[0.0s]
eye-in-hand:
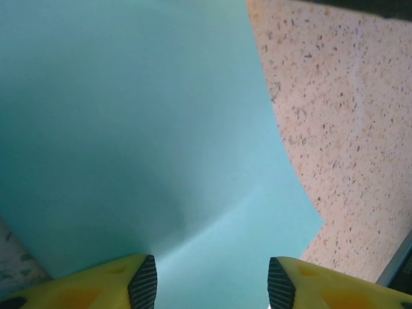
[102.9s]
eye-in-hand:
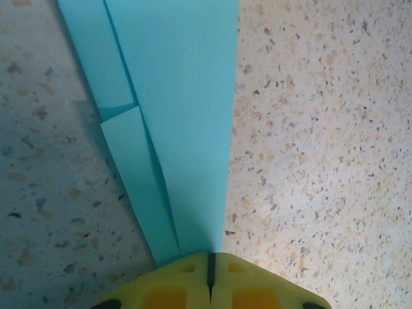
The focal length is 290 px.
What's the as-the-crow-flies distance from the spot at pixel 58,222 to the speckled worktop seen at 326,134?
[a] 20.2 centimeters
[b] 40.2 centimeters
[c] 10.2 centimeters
[c]
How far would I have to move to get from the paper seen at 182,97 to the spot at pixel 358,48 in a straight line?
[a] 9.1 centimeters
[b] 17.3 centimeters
[a]
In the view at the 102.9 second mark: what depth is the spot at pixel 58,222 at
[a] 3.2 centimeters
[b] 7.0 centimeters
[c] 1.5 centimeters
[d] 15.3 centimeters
[b]
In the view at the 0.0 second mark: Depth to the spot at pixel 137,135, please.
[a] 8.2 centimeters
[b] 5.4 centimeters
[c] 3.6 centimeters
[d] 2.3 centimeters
[a]
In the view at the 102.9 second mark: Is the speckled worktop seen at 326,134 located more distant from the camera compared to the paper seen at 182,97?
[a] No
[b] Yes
[b]
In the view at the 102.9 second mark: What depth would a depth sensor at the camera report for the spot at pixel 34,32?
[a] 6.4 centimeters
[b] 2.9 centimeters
[a]
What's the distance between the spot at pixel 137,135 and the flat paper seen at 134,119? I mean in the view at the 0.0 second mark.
0.5 centimeters.
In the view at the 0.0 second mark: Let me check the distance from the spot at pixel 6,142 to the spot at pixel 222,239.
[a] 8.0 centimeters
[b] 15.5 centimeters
[a]
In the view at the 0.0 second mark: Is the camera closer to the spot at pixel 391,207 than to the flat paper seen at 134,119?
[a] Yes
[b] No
[b]
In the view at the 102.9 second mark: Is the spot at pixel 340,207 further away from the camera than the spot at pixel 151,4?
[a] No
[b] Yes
[b]
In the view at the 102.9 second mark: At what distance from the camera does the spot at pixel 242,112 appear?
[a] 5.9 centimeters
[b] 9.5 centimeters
[b]
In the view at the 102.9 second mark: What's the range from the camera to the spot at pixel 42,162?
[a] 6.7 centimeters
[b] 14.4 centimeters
[a]
